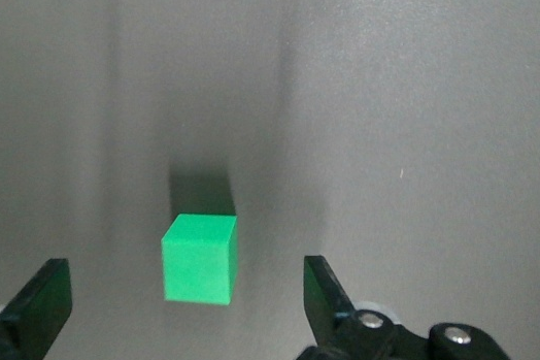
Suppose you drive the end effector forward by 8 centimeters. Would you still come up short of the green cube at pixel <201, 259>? No
